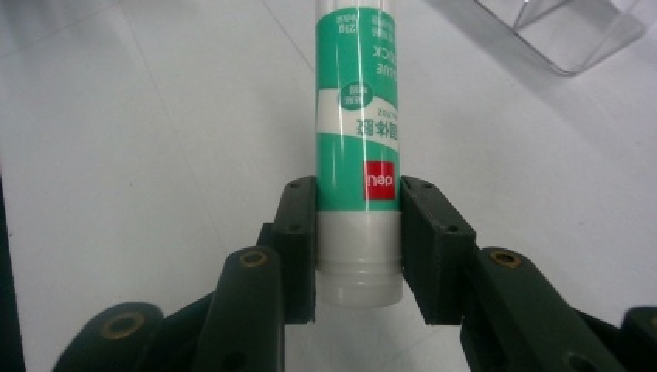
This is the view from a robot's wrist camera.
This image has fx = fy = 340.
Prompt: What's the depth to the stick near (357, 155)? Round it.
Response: 8cm

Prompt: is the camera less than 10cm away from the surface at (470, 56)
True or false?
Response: false

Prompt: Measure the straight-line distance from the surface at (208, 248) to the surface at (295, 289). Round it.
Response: 11cm

